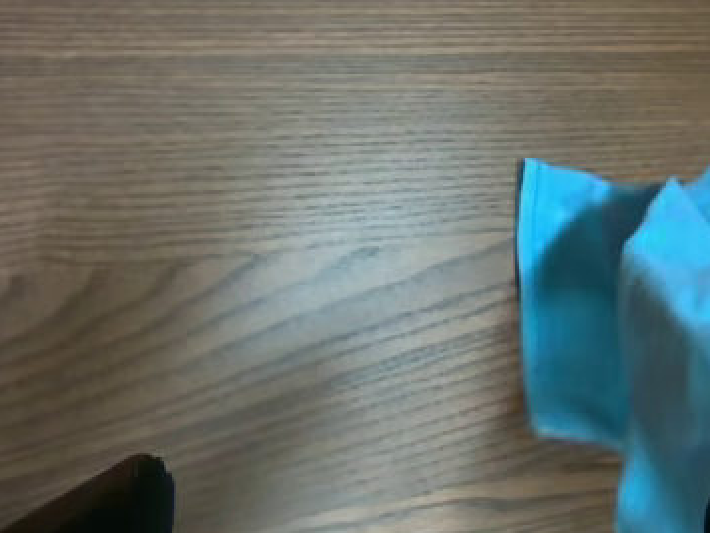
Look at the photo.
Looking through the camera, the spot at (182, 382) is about 29 centimetres away.
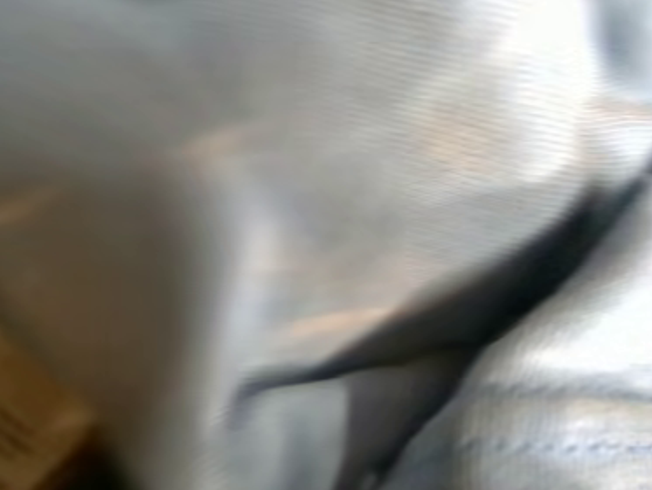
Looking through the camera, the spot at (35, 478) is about 8 centimetres away.
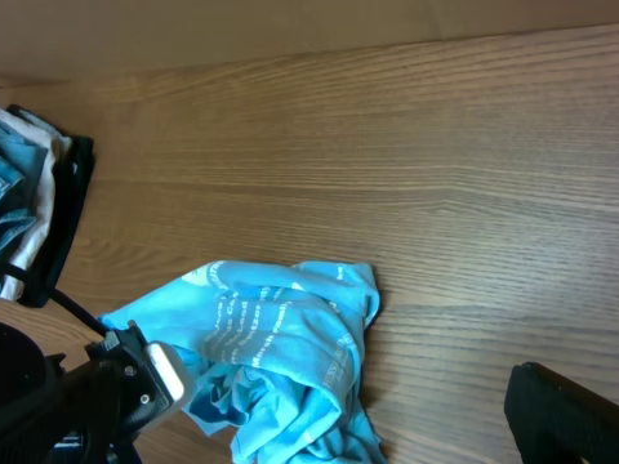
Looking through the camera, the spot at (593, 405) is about 7 centimetres away.
